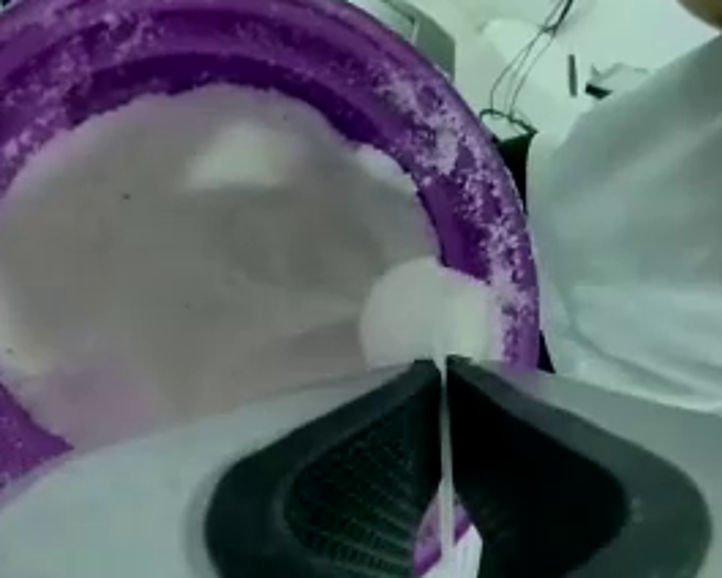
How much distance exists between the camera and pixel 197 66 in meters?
0.12

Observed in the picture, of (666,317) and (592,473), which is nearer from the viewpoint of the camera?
(592,473)

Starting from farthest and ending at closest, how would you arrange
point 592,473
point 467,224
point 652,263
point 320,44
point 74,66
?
point 652,263
point 467,224
point 320,44
point 74,66
point 592,473

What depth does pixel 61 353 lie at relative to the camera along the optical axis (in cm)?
13.5

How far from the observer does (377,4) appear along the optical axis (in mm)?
313

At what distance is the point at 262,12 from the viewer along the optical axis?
0.11 m

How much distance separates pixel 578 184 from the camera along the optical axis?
0.41 m

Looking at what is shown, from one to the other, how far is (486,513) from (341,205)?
0.371ft

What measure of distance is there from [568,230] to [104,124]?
1.480 ft

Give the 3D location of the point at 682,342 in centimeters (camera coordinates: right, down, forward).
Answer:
(29.9, 7.0, 33.7)

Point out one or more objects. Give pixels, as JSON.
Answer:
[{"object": "small white scoop", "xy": [415, 309]}]

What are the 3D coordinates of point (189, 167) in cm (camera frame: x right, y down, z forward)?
(-6.5, -4.2, 14.7)

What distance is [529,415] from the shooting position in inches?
3.26

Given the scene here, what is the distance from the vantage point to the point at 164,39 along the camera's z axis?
10.7 centimetres

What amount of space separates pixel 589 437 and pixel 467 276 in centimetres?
7.9

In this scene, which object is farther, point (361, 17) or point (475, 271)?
point (475, 271)

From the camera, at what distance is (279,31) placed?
11.5 cm

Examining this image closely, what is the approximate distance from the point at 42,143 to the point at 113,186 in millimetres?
30
